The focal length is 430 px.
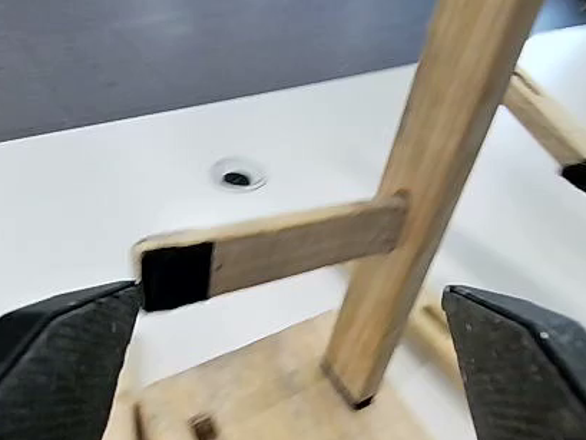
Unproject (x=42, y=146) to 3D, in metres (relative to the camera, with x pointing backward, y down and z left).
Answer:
(-0.433, -0.068, 0.239)

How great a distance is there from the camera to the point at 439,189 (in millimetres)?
184

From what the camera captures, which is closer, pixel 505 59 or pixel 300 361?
pixel 505 59

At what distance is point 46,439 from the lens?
62 mm

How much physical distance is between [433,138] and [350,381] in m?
0.144

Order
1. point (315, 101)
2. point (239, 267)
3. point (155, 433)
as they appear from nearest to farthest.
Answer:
point (239, 267)
point (155, 433)
point (315, 101)

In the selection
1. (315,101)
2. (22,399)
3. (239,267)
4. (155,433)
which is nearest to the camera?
(22,399)

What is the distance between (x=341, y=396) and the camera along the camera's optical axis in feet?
0.823

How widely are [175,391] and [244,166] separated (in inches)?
9.86

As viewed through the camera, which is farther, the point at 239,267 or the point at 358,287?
the point at 358,287

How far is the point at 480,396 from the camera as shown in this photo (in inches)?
3.10

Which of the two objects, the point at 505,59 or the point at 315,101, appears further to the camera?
the point at 315,101

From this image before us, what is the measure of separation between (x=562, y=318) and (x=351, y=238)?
4.59 inches

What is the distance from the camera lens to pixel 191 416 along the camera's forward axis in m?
0.236

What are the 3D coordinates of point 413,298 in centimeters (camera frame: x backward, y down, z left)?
(-21.5, 4.0, -6.1)

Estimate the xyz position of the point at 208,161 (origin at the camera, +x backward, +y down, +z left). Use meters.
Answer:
(-0.444, -0.057, 0.084)

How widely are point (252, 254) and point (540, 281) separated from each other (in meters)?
0.302

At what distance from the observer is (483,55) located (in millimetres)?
160

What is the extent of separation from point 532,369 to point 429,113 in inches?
5.30

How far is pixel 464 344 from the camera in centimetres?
8.6

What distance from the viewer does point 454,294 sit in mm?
92

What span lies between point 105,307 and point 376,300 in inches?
6.27

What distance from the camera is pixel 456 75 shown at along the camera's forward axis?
0.168 meters
